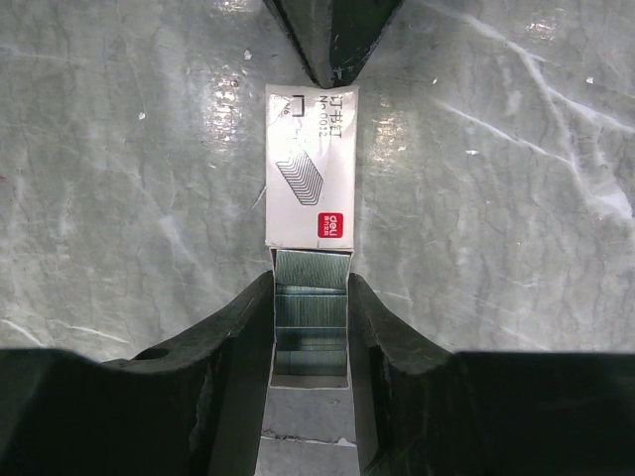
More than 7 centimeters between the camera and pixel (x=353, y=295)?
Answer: yes
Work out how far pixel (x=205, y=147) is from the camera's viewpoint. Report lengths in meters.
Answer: I'd say 0.144 meters.
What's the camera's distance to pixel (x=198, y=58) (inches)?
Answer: About 5.5 inches from the camera.
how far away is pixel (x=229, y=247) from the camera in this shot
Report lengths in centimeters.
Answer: Around 15.0 centimeters.
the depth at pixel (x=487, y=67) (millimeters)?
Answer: 142 millimeters from the camera.
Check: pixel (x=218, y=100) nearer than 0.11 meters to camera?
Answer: no
